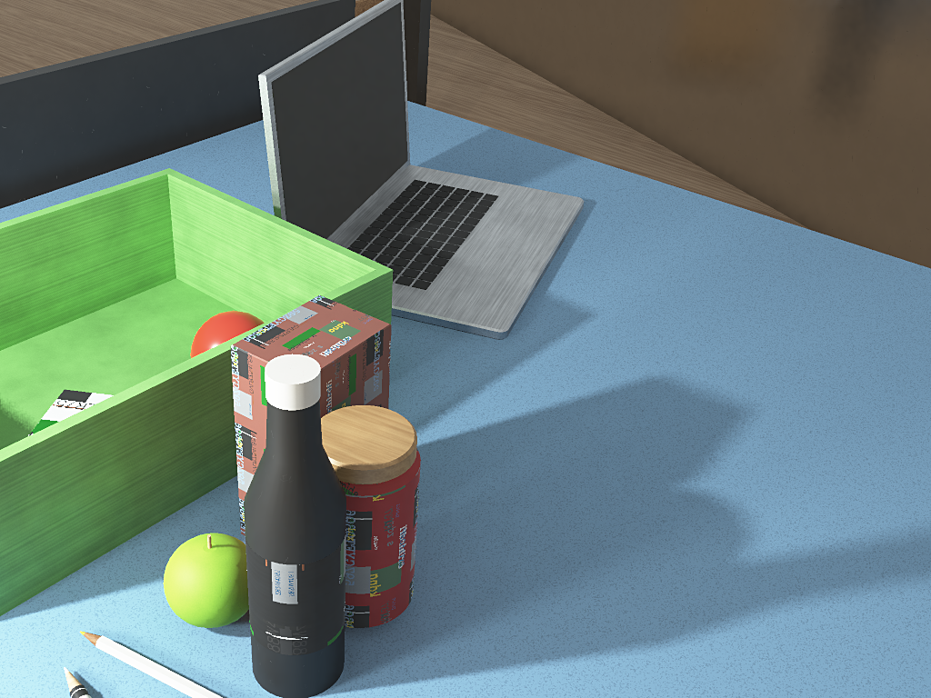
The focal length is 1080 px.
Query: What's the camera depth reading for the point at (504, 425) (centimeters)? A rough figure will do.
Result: 95 cm.
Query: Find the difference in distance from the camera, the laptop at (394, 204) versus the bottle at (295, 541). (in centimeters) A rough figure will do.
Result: 68 cm.
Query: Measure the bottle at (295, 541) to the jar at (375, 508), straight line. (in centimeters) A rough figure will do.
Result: 8 cm.
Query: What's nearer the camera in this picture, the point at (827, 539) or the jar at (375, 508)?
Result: The jar at (375, 508).
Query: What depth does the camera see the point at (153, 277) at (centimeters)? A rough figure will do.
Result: 111 cm.
